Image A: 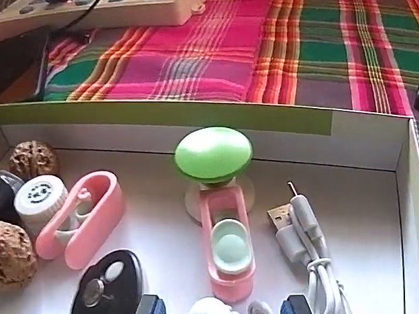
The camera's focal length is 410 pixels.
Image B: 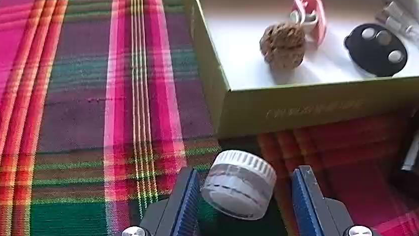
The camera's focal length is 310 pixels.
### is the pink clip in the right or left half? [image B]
Right

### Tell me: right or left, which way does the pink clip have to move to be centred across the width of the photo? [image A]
Right

